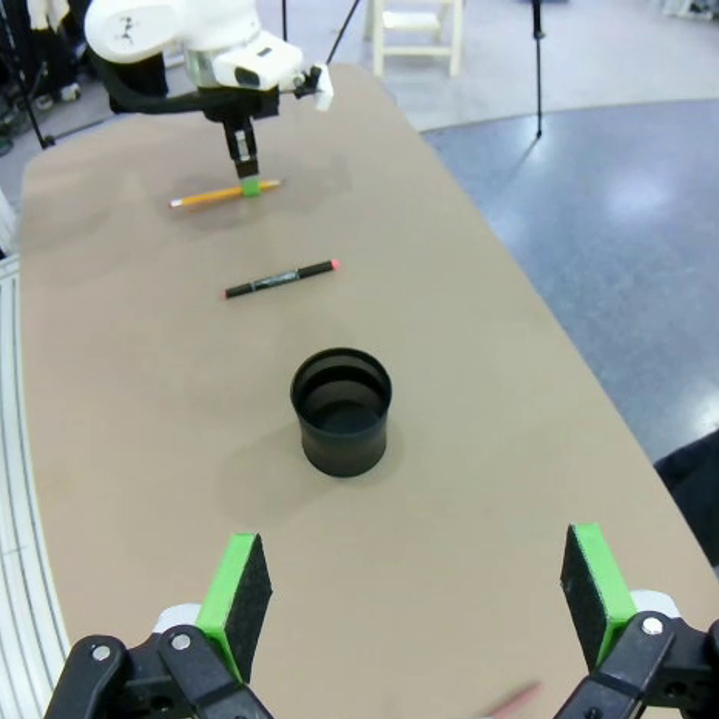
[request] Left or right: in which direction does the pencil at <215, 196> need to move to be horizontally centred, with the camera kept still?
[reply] right
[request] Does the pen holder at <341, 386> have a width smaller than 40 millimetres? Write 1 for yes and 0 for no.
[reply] 0
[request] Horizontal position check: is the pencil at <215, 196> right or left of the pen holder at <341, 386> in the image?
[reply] left
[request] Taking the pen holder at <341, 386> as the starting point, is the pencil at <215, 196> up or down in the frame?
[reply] up
